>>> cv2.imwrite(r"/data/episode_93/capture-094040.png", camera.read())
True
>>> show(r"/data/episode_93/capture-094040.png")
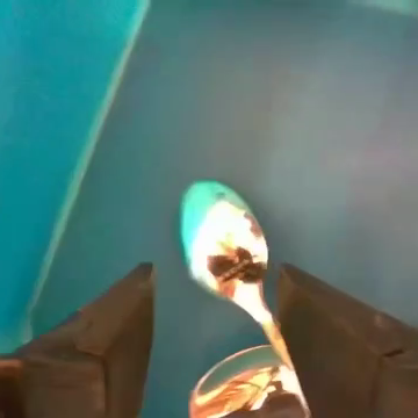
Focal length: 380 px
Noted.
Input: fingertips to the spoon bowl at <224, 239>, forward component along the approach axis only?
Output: 1.1 centimetres
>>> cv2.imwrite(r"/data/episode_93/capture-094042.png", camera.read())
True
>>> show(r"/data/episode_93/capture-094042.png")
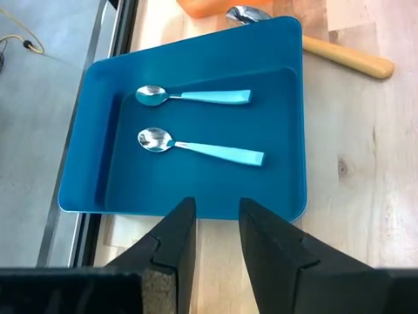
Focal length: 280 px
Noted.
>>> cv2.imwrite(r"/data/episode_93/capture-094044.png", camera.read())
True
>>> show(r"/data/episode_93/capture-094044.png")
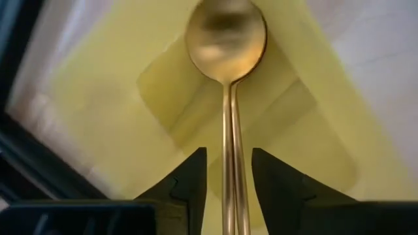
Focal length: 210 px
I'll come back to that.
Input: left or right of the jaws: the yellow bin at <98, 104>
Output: Left
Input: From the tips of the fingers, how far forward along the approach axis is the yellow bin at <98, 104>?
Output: 8.0 centimetres
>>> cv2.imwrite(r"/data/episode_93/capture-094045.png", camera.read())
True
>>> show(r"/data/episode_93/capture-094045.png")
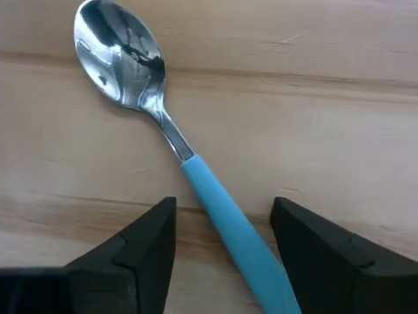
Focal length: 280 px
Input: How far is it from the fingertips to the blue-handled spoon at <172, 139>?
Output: 3.4 centimetres
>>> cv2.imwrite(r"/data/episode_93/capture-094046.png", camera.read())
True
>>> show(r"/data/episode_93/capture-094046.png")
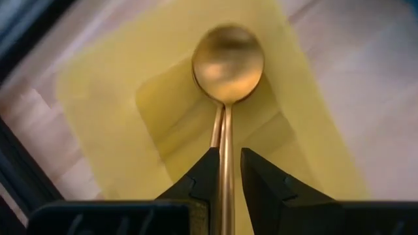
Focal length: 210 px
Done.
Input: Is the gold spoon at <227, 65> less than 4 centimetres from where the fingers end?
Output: No
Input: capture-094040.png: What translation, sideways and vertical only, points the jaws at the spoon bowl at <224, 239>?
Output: Right: 0.3 centimetres, up: 0.7 centimetres
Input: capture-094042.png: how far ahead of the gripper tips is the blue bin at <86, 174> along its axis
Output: 21.6 centimetres
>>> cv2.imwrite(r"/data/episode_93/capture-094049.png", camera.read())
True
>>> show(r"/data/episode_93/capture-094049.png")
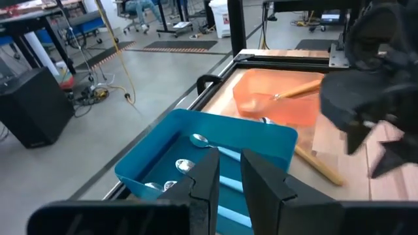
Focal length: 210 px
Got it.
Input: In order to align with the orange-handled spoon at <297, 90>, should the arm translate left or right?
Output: Right
